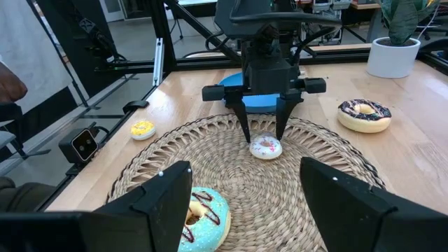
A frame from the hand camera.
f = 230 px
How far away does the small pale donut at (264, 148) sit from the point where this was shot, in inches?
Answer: Approx. 13.4 in.
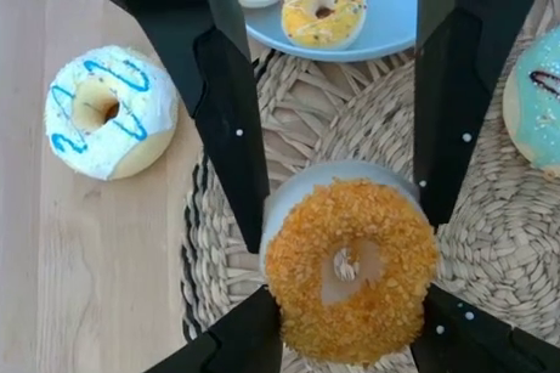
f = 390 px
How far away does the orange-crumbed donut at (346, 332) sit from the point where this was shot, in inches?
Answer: Approx. 3.4 in.
